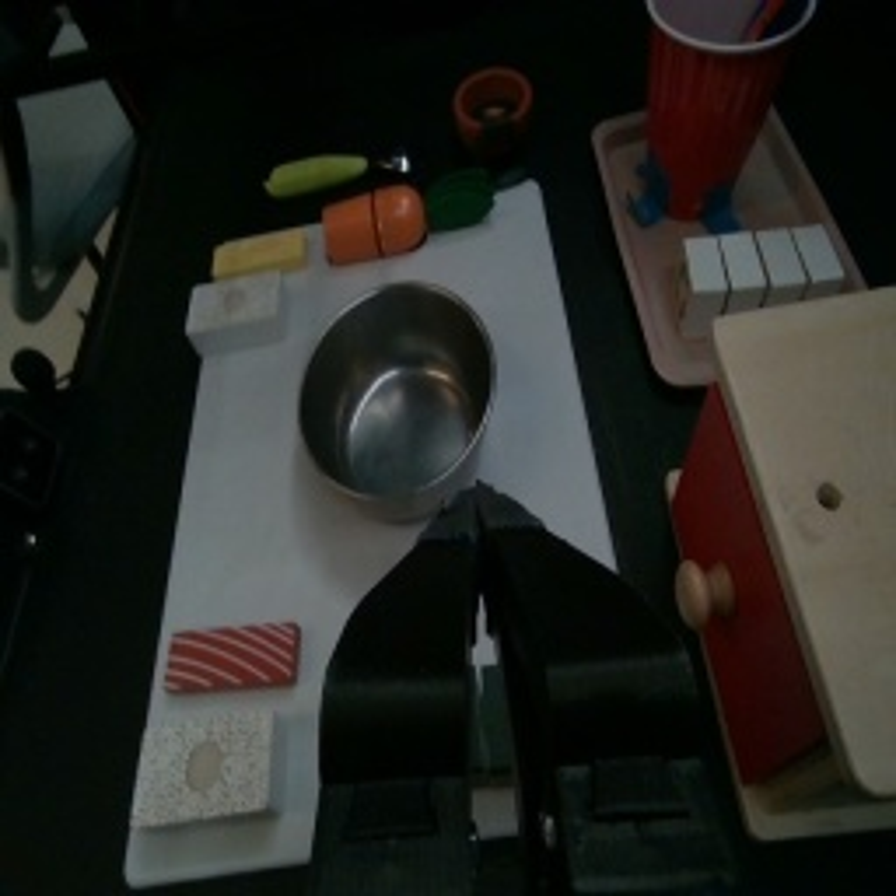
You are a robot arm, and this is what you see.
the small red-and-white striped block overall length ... 3 in
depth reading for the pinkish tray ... 17 in
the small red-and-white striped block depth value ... 12 in
